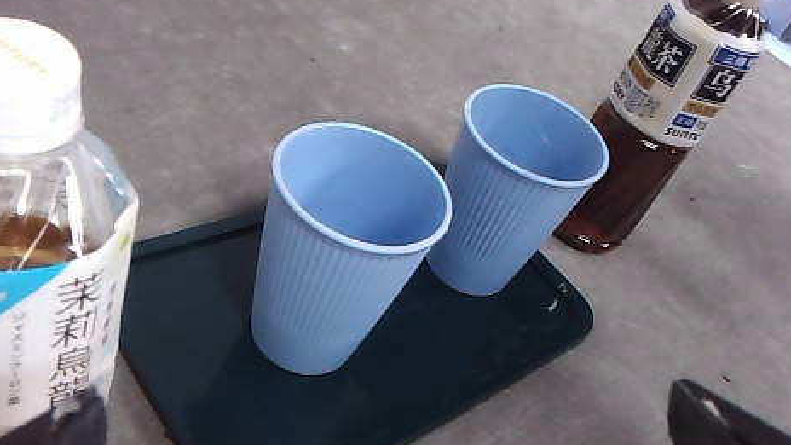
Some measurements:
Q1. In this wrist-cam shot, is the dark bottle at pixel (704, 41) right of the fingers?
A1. yes

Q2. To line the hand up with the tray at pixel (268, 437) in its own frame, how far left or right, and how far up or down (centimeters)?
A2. 5.8 centimeters to the left, 15.0 centimeters down

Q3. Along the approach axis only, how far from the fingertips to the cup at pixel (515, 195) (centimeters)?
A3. about 27.8 centimeters

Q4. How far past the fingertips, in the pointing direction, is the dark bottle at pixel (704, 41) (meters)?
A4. about 0.322 meters

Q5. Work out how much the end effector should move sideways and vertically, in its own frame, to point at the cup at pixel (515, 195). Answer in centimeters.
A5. 6.4 centimeters to the right, 5.7 centimeters down

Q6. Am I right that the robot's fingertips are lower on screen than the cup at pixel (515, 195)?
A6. yes

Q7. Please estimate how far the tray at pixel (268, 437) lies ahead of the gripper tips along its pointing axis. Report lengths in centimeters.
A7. about 19.9 centimeters

